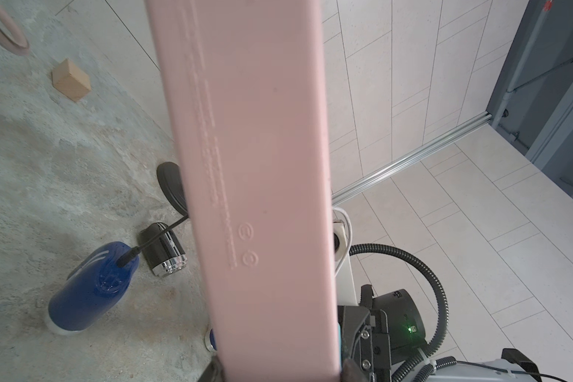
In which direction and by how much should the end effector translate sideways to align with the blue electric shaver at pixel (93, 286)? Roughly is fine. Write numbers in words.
left six inches
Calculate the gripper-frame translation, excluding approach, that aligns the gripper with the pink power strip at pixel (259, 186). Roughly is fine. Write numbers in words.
left zero inches / up three inches
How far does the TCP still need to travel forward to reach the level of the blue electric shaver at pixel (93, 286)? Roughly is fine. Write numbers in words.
four inches
